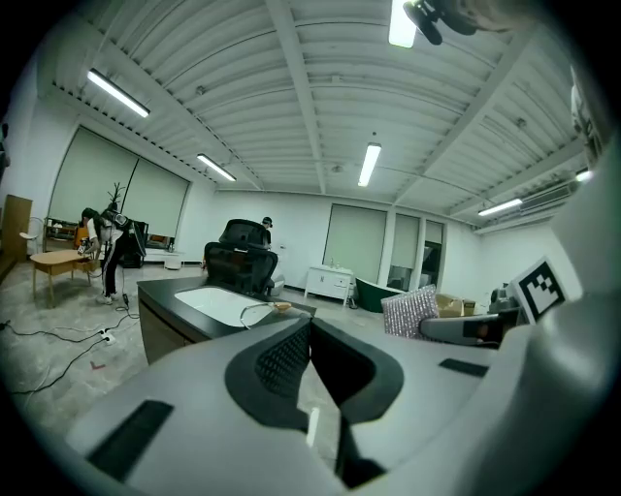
- Is it pixel (209, 180) or pixel (326, 274) that's farther from the camera? Tell me briefly.
- Pixel (209, 180).
- Is it pixel (253, 196) or pixel (204, 282) that's farther from the camera? Tell me briefly.
- Pixel (253, 196).
- Measure pixel (204, 282) to pixel (359, 211), straight line. Answer in a sentence.
- I'd say 3.98 m.
- So how far away from us is pixel (305, 224) in this picture? Tell me briefly.
- 4.05 m or so.
- What distance is pixel (359, 211) from the camera at? Tell me briefly.
- Roughly 3.97 m from the viewpoint.
- how far away is pixel (416, 238) from the camera in this shot
Answer in a sentence.
- Its depth is about 3.62 m.
